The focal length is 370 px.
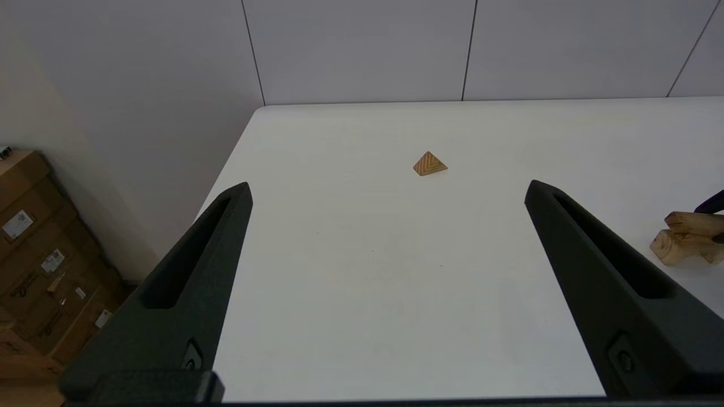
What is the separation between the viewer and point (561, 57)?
2.216ft

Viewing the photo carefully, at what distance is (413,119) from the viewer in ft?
2.213

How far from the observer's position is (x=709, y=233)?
37.0 cm

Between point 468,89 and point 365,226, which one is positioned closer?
point 365,226

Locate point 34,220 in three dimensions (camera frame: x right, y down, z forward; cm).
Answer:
(-81.1, 3.0, 88.0)

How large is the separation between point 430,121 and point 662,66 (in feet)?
1.510

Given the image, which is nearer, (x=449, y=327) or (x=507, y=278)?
(x=449, y=327)

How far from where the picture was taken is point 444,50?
2.187 ft

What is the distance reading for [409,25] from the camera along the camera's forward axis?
0.639 meters

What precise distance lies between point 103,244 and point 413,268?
1073 mm

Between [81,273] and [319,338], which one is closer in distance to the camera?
[319,338]

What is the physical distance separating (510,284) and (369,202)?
0.205m

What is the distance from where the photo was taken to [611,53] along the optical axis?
26.42 inches

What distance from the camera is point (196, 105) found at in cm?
74.6

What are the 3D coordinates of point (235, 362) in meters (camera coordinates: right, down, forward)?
(-0.120, 0.140, 0.329)

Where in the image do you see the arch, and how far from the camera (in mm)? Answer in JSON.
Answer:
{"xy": [676, 250], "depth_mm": 385}

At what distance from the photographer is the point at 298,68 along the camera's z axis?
0.689 m

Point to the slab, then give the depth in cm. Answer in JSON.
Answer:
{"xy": [694, 223], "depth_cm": 37.1}

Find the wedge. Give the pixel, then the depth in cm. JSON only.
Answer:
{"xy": [429, 164], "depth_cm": 54.4}

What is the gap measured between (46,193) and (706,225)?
1.274 metres
